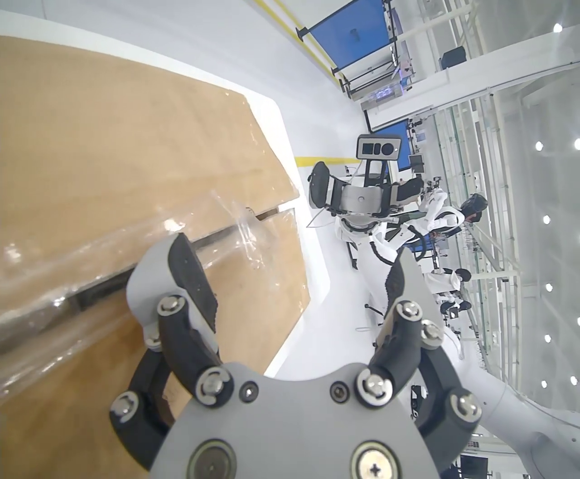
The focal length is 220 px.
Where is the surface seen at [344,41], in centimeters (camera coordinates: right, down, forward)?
(66.9, -266.1, 277.7)

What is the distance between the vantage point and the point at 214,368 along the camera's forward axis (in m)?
0.06

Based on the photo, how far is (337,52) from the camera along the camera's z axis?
299.9 cm

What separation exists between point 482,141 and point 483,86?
1275mm

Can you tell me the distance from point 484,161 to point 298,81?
4558 mm

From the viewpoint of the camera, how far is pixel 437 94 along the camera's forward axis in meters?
3.92

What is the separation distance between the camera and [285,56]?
2.23 meters

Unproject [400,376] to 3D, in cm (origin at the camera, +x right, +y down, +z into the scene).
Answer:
(3.2, 4.2, 6.4)

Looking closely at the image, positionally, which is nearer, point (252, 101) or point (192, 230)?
point (192, 230)

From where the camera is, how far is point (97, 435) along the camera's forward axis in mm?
78

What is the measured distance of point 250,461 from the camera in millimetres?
47

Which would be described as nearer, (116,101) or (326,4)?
(116,101)

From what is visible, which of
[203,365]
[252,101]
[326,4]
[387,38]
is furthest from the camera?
[387,38]

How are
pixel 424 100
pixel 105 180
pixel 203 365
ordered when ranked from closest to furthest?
pixel 203 365, pixel 105 180, pixel 424 100

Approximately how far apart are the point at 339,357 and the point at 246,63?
2.81 m

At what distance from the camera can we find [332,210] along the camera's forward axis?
0.31 metres

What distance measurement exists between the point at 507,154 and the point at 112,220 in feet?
21.06

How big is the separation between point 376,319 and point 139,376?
3.68 metres

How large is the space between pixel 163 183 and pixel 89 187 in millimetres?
34

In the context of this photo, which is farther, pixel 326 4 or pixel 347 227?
pixel 326 4

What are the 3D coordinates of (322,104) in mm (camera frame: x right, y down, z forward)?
(399, -1879, 2957)

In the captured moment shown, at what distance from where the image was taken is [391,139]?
31.5cm

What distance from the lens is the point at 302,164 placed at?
216.8cm
